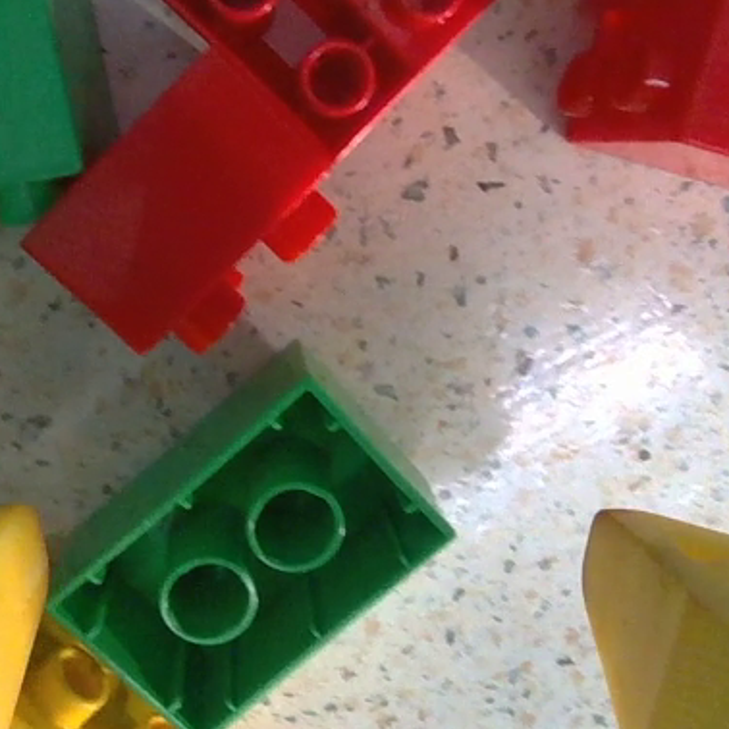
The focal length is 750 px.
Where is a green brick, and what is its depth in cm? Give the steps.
Pixel: (255, 571)
Edge pixels: (157, 461), (317, 646)
Apparent size = √((317 - 157)² + (646 - 461)²) = 245 px
True size ≈ 3.5 cm
Distance = focal length · true size / apparent size = 750 · 3.5 / 245 = 10.7 cm
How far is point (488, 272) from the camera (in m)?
0.121
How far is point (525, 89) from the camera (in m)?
0.116
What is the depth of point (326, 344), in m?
0.120
